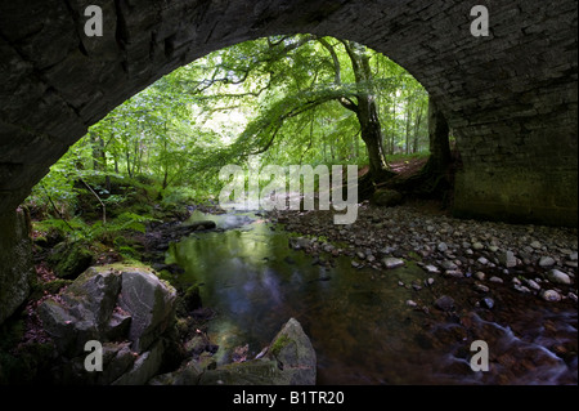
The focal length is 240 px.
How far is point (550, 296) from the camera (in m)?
2.814
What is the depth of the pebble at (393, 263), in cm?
431.2
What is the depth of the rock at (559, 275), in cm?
295.3
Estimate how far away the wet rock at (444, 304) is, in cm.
309.0
